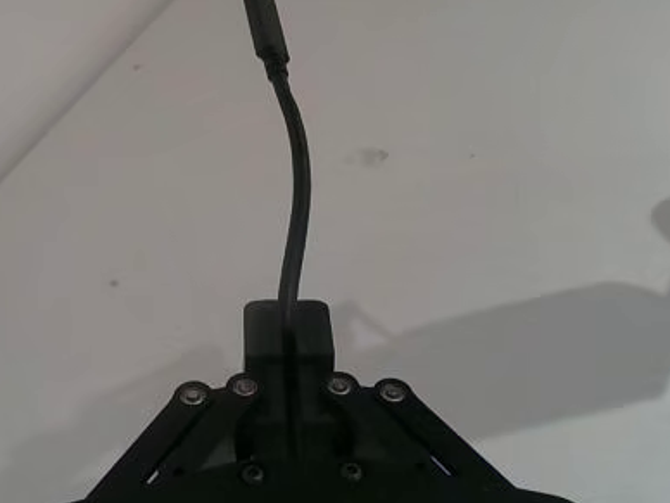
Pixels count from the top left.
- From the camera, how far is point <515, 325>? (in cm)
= 35.5
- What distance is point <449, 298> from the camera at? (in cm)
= 37.6
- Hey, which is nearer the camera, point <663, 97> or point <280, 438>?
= point <280, 438>
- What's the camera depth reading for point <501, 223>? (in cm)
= 40.9
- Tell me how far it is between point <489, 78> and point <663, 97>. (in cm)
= 11.7
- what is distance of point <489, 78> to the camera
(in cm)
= 52.2
